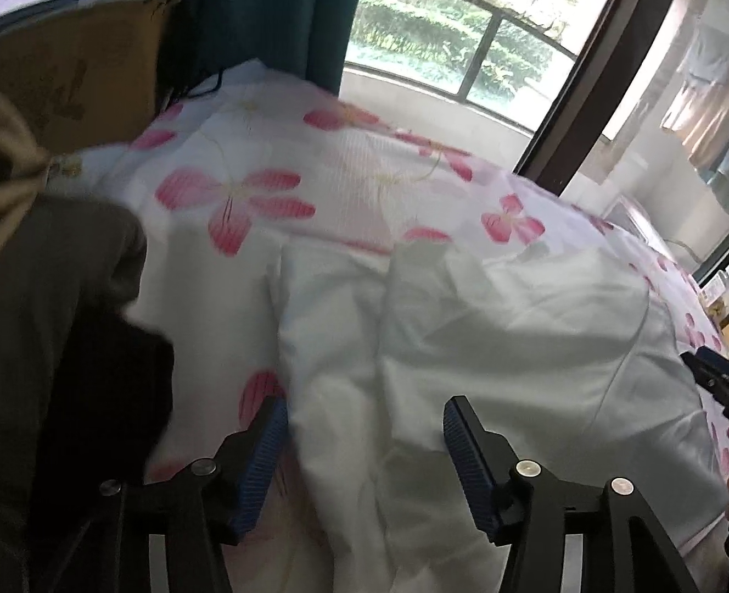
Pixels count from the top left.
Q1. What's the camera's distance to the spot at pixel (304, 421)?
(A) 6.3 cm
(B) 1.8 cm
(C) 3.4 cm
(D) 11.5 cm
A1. D

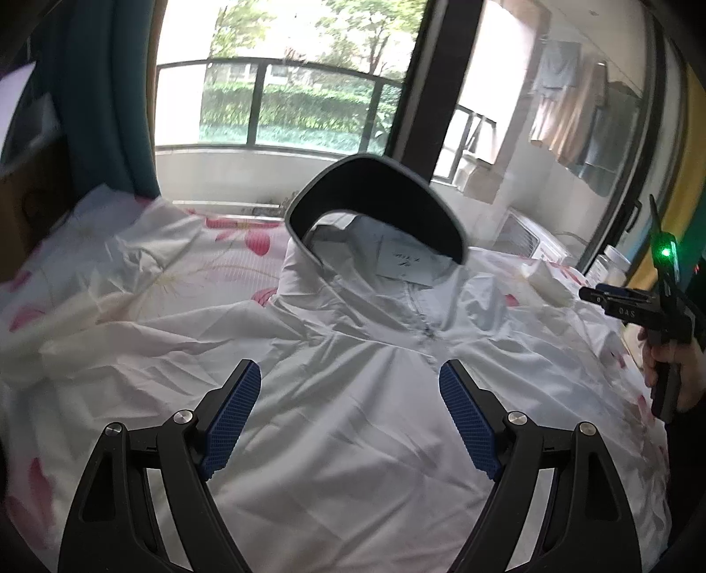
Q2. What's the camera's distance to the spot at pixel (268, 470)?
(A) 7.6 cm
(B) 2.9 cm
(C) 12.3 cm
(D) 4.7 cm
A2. C

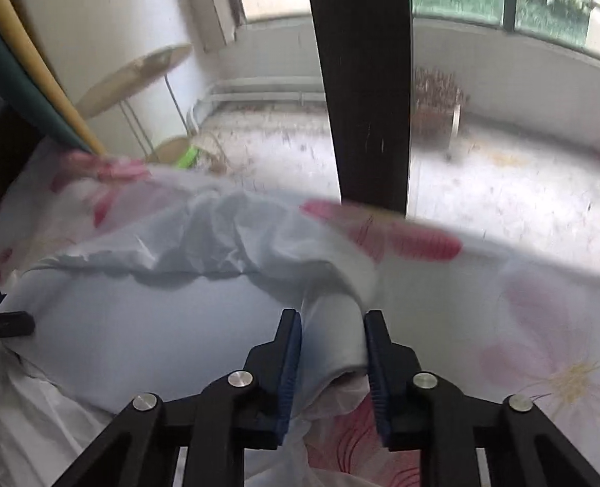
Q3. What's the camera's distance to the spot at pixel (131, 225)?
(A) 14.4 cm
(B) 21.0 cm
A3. B

